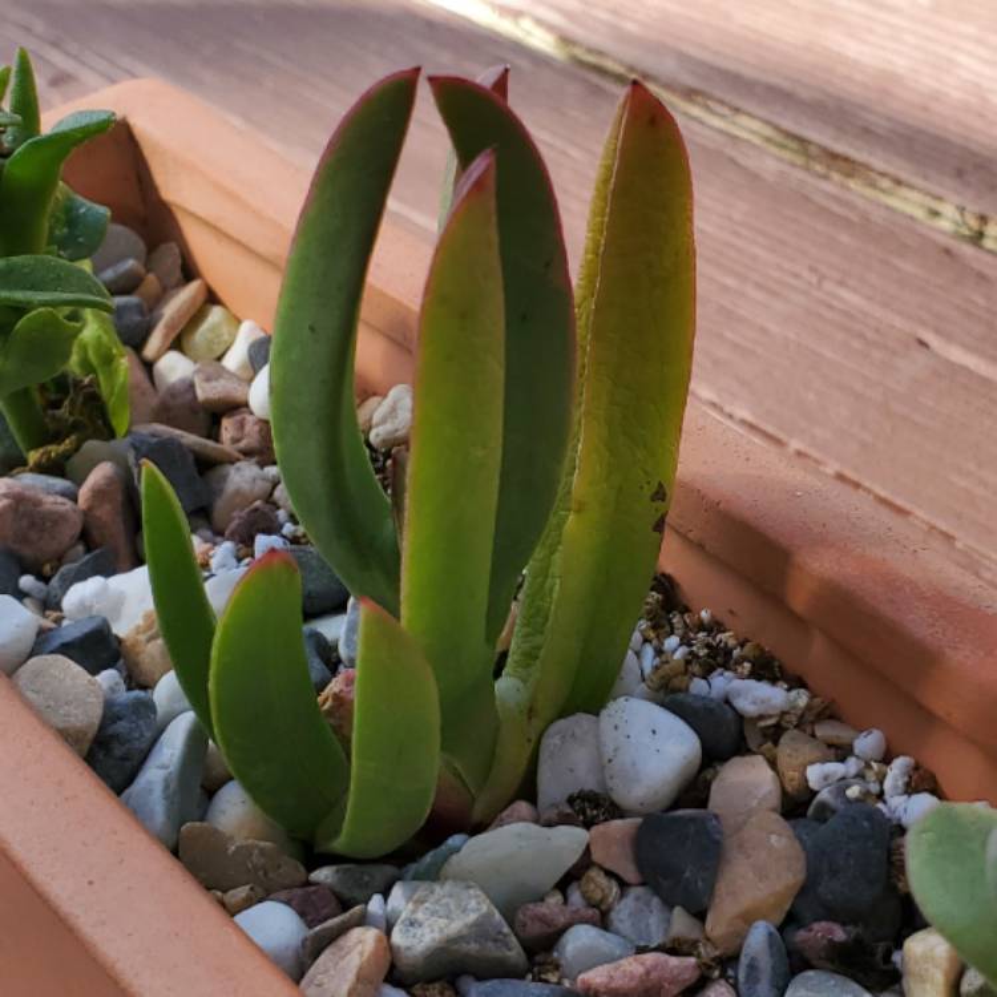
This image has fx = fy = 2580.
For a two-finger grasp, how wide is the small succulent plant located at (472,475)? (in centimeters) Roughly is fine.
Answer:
roughly 7 centimeters
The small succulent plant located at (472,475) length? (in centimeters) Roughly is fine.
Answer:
roughly 11 centimeters
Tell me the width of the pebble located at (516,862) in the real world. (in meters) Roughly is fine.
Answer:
roughly 0.01 meters
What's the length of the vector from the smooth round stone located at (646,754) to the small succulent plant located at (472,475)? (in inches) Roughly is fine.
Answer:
roughly 3 inches
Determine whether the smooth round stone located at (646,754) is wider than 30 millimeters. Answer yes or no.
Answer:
no
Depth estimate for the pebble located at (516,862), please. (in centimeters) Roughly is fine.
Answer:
roughly 36 centimeters
